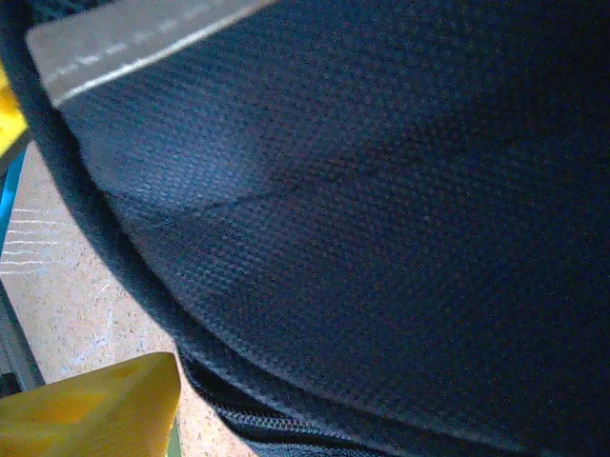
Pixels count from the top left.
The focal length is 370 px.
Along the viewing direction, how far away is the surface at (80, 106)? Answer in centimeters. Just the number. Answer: 5.1
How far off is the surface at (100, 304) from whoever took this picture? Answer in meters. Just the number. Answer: 0.308
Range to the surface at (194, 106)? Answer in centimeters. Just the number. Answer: 4.8
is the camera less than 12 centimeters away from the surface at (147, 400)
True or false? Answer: true
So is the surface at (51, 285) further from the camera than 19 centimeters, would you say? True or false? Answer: true
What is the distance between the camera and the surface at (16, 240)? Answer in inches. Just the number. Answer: 17.7
